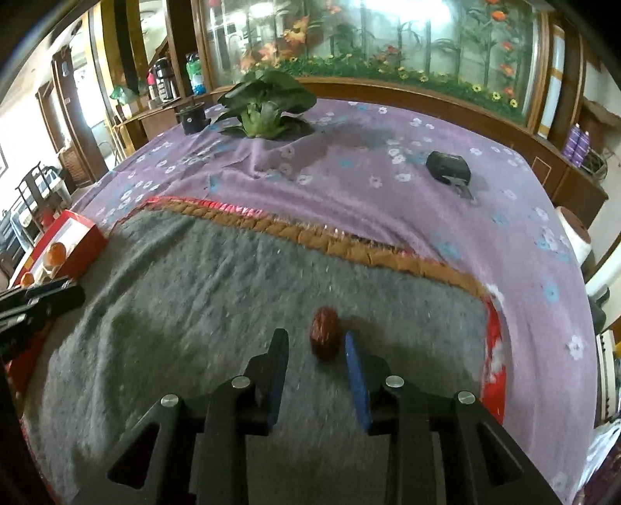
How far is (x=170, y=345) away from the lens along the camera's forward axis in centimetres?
13.6

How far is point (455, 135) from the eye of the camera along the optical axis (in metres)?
0.342

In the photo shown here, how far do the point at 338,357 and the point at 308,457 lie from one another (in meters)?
0.060

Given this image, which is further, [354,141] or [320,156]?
[354,141]

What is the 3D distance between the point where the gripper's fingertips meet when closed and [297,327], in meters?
0.018

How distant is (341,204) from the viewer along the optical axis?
19.9 centimetres

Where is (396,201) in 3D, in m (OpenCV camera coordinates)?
(0.082, -0.073, 0.217)

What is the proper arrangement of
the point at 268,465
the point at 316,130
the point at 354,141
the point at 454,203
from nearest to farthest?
the point at 268,465 < the point at 454,203 < the point at 354,141 < the point at 316,130

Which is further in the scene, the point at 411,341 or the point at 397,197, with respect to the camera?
the point at 397,197

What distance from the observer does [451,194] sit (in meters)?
0.224

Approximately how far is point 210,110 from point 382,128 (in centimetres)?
49.6

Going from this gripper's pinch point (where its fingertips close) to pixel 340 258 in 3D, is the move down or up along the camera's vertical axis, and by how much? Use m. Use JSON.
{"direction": "up", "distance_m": 0.049}

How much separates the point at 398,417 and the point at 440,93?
50.48 inches

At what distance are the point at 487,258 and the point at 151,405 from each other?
28.1 cm

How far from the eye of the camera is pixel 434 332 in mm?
132

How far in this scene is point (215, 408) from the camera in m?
0.062

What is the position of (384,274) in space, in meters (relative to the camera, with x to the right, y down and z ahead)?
(0.048, -0.002, 0.157)

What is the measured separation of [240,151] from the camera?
11.84 inches

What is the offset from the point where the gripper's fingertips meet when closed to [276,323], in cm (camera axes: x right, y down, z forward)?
(-2.4, -0.8, 1.5)

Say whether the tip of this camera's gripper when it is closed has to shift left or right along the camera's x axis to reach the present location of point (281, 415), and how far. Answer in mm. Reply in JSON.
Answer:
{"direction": "left", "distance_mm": 18}

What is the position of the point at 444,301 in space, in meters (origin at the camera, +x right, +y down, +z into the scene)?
(0.085, 0.016, 0.138)

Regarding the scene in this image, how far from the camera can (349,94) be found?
885 mm

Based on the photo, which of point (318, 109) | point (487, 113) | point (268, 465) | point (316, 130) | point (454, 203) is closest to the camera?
point (268, 465)

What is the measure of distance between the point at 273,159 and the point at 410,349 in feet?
0.776

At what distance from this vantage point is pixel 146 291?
16.2cm

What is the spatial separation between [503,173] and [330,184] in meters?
0.293

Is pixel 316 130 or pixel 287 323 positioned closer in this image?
pixel 287 323
